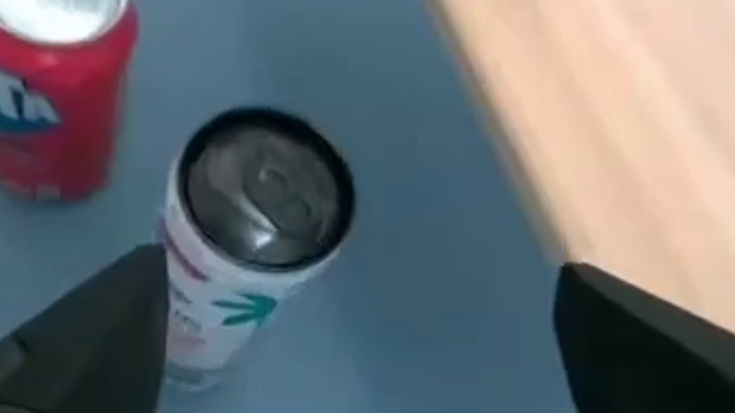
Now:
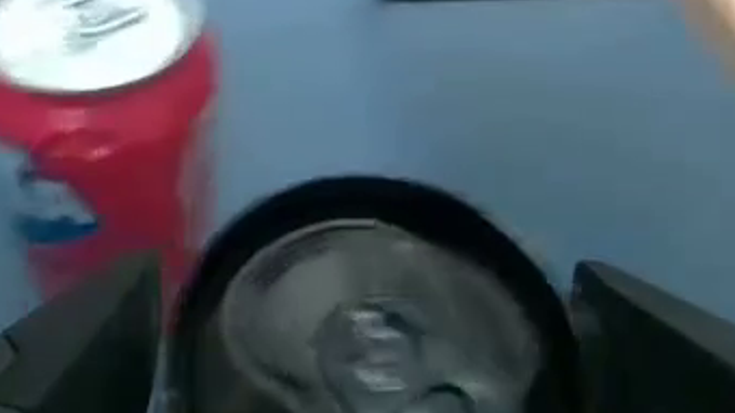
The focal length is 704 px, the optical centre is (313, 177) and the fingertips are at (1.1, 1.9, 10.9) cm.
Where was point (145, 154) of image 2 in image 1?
[99, 81]
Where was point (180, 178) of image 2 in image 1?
[116, 92]
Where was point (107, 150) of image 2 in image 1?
[76, 79]
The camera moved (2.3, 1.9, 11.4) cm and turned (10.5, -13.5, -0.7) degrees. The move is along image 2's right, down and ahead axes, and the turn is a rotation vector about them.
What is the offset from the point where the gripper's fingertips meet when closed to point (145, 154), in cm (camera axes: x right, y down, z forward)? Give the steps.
Same point in image 1: (99, 81)
Lens distortion: small
Without the rotation = (99, 81) rotated by (-10.5, 13.5, 0.7) degrees = (273, 211)
Shift in x = 273 - 145 = 128 px
Pixels from centre = 273 - 313 = -40 px
Depth = (focal length * move right - pixels from centre * move ahead) / shift = (704 * 2.3 - (-40) * 11.4) / 128 = (1619.2 - (-456)) / 128 = 2075.2 / 128 = 16.2 cm
Right of the camera = (x - centre x) * depth / focal length = (145 - 313) * 16.2 / 704 = -3.9 cm
Down from the camera = (y - centre y) * depth / focal length = (154 - 177) * 16.2 / 704 = -0.5 cm
Offset = (right, down, depth) - fingertips = (-3.9, -0.5, 16.2) - (1.1, 1.9, 10.9) = (-5.0, -2.4, 5.3) cm
Between the fingers? no
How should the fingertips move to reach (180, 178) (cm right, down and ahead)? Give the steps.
Same point in image 1: (116, 92)
Lens distortion: small
Without the rotation = (116, 92) rotated by (-10.5, 13.5, 0.7) degrees = (288, 221)
Shift in x = 288 - 180 = 108 px
Pixels from centre = 288 - 313 = -25 px
Depth = (focal length * move right - pixels from centre * move ahead) / shift = (704 * 2.3 - (-25) * 11.4) / 108 = (1619.2 - (-285)) / 108 = 1904.2 / 108 = 17.6 cm
Right of the camera = (x - centre x) * depth / focal length = (180 - 313) * 17.6 / 704 = -3.3 cm
Down from the camera = (y - centre y) * depth / focal length = (178 - 177) * 17.6 / 704 = 0.0 cm
Offset = (right, down, depth) - fingertips = (-3.3, 0.0, 17.6) - (1.1, 1.9, 10.9) = (-4.4, -1.9, 6.7) cm
Between the fingers? no
